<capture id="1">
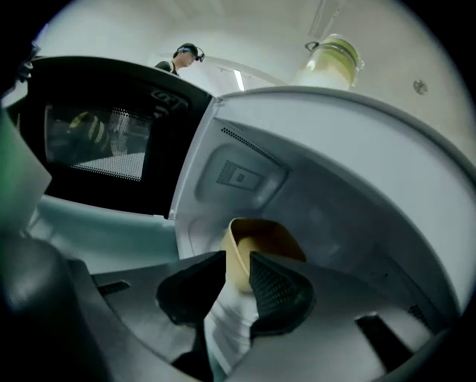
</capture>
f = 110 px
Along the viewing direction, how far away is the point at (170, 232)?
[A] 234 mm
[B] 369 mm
A
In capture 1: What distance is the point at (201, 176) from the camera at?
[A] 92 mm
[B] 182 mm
B
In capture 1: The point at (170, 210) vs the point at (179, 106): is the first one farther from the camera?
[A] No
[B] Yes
B
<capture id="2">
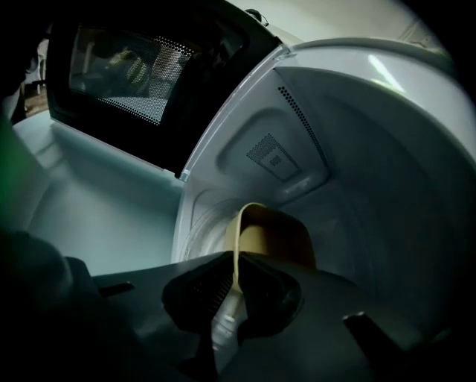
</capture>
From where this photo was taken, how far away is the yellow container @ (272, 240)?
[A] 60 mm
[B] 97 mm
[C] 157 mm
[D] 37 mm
C
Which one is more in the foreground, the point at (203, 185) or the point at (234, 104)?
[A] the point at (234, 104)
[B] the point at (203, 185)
A
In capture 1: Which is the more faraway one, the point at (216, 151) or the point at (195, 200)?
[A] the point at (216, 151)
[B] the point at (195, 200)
B
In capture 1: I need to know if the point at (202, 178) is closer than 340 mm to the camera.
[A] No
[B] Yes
B
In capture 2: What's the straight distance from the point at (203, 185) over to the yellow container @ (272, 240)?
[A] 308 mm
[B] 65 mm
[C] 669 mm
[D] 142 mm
D
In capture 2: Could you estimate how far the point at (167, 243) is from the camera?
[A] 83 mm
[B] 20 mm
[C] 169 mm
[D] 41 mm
C
